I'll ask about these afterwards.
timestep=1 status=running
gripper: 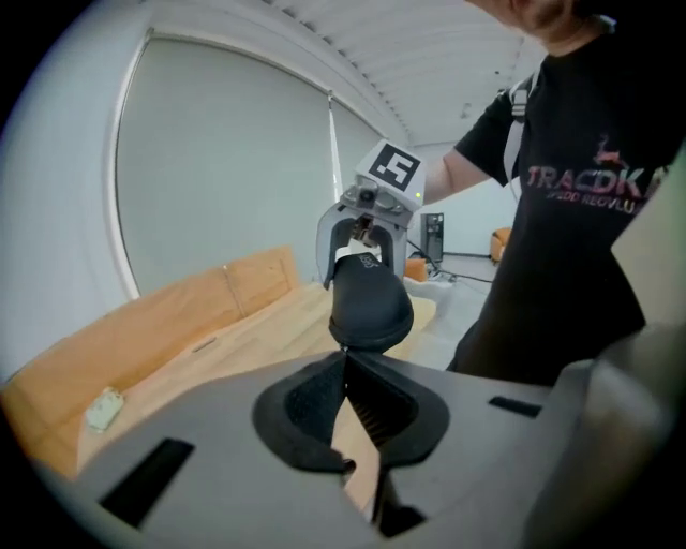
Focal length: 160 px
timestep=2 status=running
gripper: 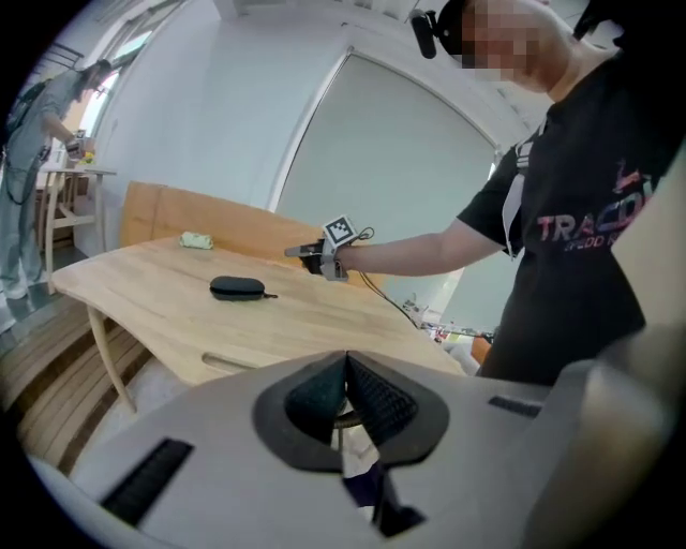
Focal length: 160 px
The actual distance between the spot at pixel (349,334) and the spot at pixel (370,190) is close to 0.98 m.
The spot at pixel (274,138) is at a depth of 0.73 m.
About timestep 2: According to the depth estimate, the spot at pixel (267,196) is 0.83 m from the camera.
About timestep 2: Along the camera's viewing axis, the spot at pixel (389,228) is 1.17 m out.
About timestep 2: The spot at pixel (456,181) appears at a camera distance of 1.14 m.
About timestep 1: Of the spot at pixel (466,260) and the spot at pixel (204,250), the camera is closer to the spot at pixel (204,250).
